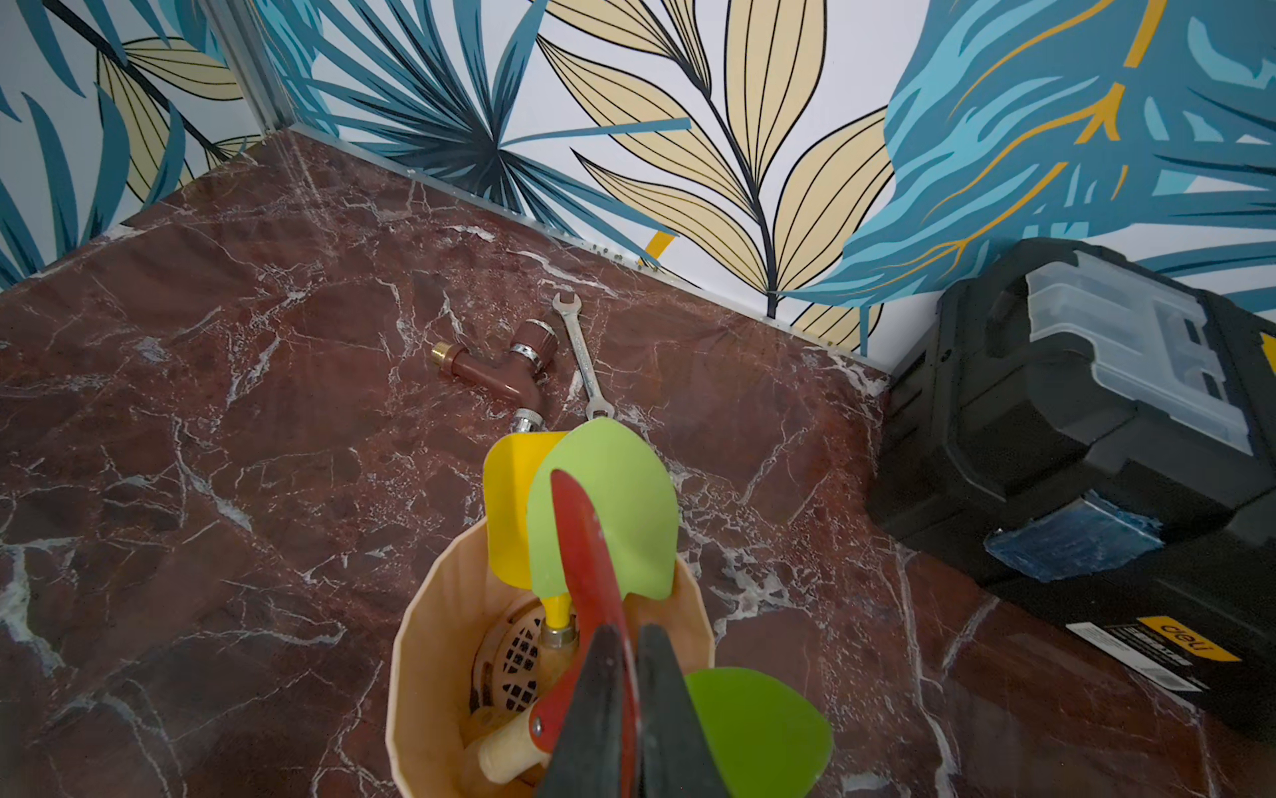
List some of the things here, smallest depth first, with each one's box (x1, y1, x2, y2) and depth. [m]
yellow plastic shovel: [483, 432, 571, 628], 0.201 m
green plastic shovel: [527, 418, 679, 600], 0.202 m
beige plastic pot: [386, 521, 714, 798], 0.234 m
round drain grate: [471, 597, 544, 714], 0.266 m
brown pipe fitting: [430, 319, 558, 416], 0.388 m
metal wrench: [552, 294, 615, 420], 0.400 m

